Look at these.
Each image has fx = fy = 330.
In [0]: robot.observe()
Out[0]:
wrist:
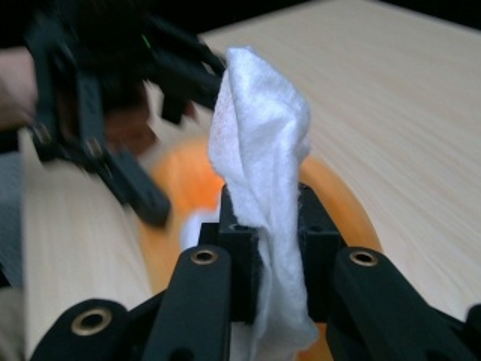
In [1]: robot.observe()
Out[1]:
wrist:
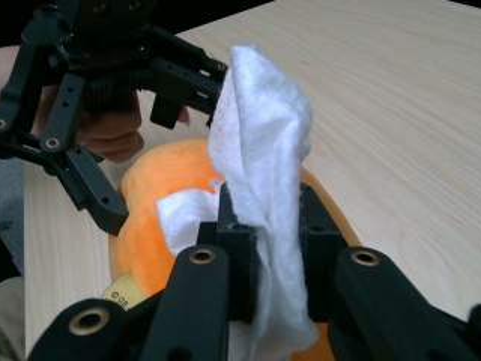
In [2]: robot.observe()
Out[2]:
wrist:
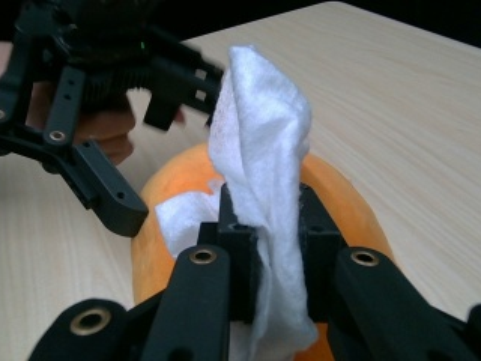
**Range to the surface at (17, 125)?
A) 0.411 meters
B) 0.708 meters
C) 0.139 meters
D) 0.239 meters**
C

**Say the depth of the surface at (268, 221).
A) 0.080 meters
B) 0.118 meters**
A

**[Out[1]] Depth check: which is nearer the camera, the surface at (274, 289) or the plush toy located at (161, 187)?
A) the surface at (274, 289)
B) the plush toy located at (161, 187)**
A

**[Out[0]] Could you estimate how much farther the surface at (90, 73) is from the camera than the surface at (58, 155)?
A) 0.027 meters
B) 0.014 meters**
A

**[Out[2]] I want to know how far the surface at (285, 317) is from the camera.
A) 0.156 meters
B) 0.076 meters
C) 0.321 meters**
B

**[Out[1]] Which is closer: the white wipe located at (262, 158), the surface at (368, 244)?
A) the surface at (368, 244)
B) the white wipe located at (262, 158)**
B

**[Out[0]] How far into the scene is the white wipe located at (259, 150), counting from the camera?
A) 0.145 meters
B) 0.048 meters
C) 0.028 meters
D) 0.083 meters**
D

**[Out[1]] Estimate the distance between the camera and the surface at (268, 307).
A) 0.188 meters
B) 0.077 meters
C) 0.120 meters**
B

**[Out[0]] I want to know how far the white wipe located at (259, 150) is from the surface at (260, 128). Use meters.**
0.006 meters.

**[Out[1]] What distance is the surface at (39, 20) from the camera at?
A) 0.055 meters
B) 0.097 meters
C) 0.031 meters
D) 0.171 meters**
D

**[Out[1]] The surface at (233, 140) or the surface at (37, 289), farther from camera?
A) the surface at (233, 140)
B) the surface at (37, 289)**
B

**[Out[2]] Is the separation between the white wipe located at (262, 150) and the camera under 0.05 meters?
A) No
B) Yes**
A

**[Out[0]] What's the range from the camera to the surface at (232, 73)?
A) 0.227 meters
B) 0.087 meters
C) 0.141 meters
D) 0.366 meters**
B

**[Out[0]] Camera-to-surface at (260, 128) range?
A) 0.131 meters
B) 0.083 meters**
B

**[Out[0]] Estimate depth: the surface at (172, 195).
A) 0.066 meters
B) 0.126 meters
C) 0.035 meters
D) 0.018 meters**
B

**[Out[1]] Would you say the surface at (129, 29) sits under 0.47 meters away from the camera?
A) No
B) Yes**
B

